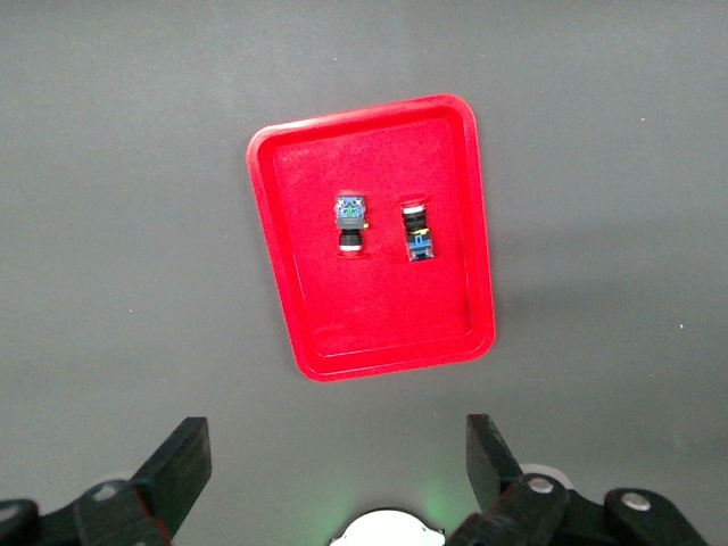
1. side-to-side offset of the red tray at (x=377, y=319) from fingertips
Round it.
right: 1 in
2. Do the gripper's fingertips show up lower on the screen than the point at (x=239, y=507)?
no
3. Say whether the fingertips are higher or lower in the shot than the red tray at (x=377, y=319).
lower
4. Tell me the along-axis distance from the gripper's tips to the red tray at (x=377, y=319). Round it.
approx. 17 in
